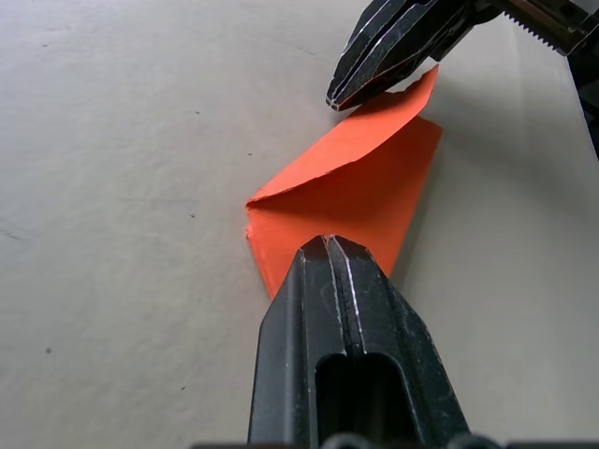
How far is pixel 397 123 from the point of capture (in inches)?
5.42

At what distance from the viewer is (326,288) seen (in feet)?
0.224

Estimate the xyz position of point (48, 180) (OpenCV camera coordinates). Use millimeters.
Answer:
(-73, -12, 105)

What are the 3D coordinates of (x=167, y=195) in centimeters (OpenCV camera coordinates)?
(-4.1, -0.9, 11.5)

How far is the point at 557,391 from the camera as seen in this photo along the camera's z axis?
11.9 cm

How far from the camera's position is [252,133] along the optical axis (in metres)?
0.141

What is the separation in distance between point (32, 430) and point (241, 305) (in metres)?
0.052

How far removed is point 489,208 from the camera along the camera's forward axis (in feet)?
0.528

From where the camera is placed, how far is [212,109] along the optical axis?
14.1cm

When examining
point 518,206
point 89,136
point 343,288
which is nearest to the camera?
point 343,288

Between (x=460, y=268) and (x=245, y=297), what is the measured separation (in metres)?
0.081

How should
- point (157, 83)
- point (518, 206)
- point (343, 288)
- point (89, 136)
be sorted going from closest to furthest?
point (343, 288) < point (89, 136) < point (157, 83) < point (518, 206)

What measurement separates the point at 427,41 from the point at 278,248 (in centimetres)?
10.4

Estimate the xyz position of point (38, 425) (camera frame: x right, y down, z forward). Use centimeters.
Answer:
(-5.5, 4.3, 7.7)

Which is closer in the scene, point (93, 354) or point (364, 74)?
point (93, 354)

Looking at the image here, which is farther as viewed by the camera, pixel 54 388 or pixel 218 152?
pixel 218 152

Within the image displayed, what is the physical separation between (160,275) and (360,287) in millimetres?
60

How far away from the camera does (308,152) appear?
14.2cm

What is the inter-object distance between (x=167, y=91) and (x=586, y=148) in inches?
9.59

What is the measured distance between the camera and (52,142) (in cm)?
11.2

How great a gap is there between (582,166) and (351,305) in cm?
21.9

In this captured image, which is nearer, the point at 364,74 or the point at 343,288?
the point at 343,288

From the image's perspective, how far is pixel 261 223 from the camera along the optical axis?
11.8cm
